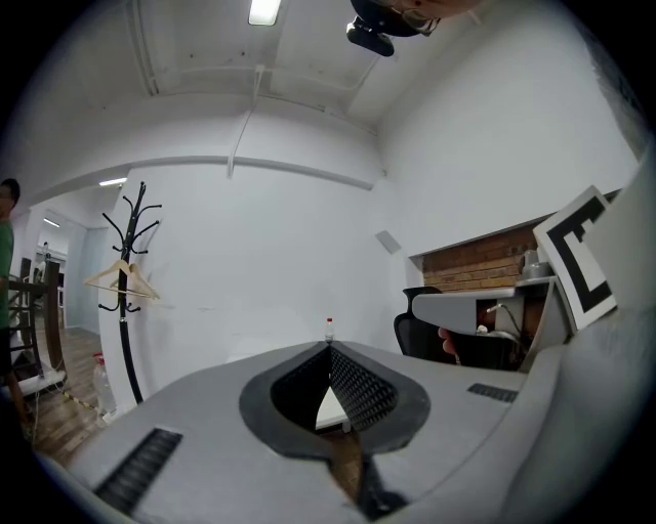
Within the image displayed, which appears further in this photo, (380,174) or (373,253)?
(380,174)

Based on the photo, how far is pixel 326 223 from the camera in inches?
48.04

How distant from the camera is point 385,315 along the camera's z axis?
1245 mm

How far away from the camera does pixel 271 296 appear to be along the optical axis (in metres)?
0.97

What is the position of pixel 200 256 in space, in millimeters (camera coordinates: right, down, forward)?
(-848, -29, 854)

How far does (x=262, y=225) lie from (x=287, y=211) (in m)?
0.22

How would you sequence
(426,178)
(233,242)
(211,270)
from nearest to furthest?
(211,270)
(233,242)
(426,178)

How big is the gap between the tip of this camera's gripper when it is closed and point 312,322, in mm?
1000

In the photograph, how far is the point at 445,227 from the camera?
0.94 m

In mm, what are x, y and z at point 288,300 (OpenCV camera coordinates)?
(-269, 268, 1006)

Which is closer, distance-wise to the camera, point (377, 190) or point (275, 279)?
point (275, 279)

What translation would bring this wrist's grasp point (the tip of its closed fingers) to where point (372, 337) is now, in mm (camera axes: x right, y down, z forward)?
(351, 571, 1048)

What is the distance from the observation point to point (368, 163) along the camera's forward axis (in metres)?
1.47

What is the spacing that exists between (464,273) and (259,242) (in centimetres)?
147.8

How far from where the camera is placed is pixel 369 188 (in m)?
1.46

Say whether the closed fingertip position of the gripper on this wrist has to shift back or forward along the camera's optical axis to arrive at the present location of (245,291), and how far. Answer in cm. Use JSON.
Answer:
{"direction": "forward", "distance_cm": 81.1}

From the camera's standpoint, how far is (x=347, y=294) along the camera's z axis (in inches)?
45.79

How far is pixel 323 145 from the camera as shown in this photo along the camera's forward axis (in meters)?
1.31

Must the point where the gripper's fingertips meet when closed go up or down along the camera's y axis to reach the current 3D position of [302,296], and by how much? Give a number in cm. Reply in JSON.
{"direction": "down", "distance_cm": 19.3}

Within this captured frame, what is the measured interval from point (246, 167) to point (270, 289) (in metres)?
1.01

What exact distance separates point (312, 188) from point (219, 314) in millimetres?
1176

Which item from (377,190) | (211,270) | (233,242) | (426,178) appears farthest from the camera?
(377,190)

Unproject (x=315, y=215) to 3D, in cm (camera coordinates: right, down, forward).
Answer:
(-10.6, -36.3, 120.1)

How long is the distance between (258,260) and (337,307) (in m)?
0.65

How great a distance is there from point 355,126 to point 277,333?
92.28 inches

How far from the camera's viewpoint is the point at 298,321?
998 millimetres
